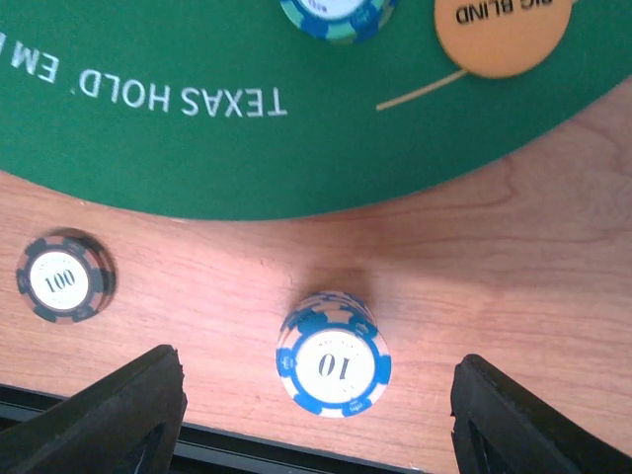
Q: Please report the distance between the lens and the point at [310, 305].
A: 5.7 in
Q: What distance is there between the point at [310, 305] and the point at [241, 20]?
A: 4.5 in
Q: How far are the point at [523, 316] and the point at [209, 372] from each other?
A: 5.6 in
Q: What's the z-distance of the point at [37, 40] from the camera?
A: 6.2 in
Q: Depth of the point at [384, 180] from the viewer?
A: 6.2 in
Q: What is the depth value of the point at [382, 253]?
A: 6.5 in
Q: Tell me which of the point at [241, 20] and the point at [209, 372] sits nearer to the lens.
A: The point at [241, 20]
Q: Estimate the distance between the camera and the point at [523, 316].
A: 6.5 in
